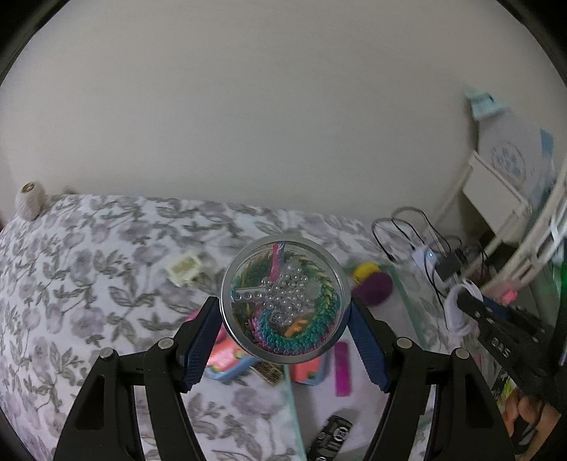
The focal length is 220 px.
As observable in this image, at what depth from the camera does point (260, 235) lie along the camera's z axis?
39.1 cm

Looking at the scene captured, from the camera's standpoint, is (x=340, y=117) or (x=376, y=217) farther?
(x=376, y=217)

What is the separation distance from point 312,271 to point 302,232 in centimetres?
30.7

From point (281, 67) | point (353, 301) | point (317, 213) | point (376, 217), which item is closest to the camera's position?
point (353, 301)

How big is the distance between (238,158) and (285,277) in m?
0.36

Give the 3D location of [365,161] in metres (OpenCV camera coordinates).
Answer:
(0.177, -0.178, 0.421)

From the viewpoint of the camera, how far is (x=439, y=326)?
12.60 inches

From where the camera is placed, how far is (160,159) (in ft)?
1.26

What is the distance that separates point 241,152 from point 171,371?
406 millimetres

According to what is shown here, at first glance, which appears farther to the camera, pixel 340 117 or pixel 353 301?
pixel 340 117

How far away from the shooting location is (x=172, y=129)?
34.4 cm

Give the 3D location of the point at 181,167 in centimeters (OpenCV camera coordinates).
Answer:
(-21.2, -16.1, 40.3)

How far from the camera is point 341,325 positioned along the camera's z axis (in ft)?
0.34

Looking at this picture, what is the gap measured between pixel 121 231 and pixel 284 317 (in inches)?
15.24

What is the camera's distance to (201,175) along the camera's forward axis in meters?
0.42

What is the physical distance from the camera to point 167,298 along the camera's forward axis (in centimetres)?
27.4

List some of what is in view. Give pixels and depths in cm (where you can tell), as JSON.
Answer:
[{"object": "round metal tin", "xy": [285, 277], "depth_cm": 11.1}, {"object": "magenta bar", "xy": [343, 368], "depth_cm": 24.6}, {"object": "yarn ball", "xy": [30, 200]}]

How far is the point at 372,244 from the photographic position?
1.430 ft
